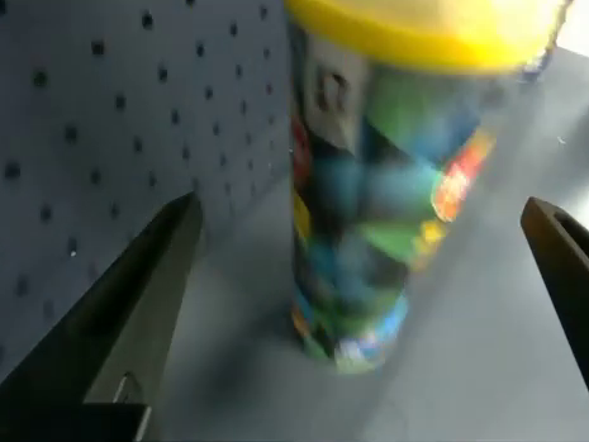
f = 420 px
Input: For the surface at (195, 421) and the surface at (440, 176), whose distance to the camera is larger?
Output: the surface at (195, 421)
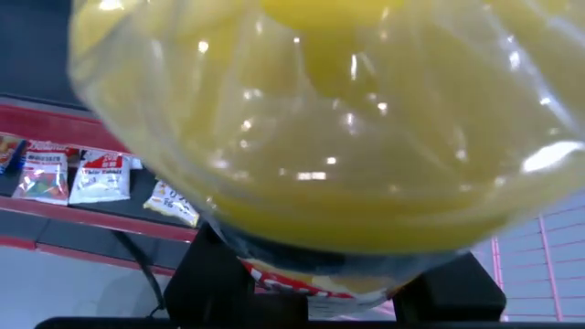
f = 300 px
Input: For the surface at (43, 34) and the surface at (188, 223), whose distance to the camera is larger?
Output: the surface at (188, 223)
